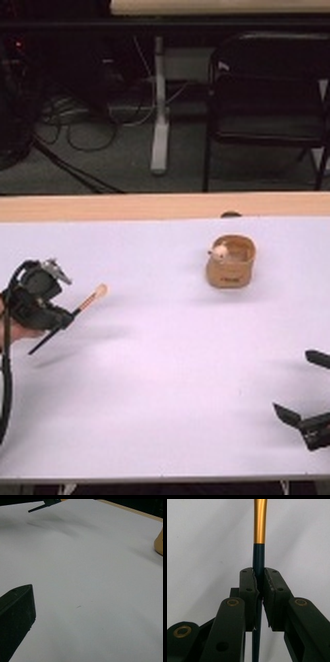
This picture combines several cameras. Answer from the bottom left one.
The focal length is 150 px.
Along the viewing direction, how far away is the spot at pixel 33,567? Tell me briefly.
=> Around 25.5 cm.
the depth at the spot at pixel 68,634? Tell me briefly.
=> Around 16.0 cm.
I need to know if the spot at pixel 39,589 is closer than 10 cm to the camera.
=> no
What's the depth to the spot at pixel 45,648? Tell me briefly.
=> 15.0 cm.
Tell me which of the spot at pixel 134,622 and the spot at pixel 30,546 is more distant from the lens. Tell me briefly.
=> It's the spot at pixel 30,546.
